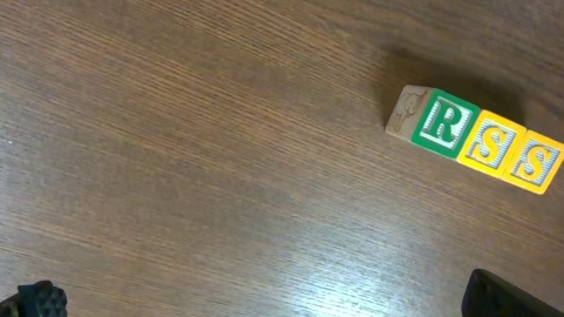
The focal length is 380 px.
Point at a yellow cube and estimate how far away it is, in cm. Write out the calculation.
Location: (495, 136)
Edges: (479, 170), (504, 117)
Apparent span = √((504 - 479)² + (170 - 117)²) = 59 px
Real span ≈ 3.1 cm
Depth = focal length × real span / apparent span = 380 × 3.1 / 59 = 20.0 cm
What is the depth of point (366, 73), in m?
0.22
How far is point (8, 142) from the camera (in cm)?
20.7
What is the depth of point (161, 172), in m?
0.22
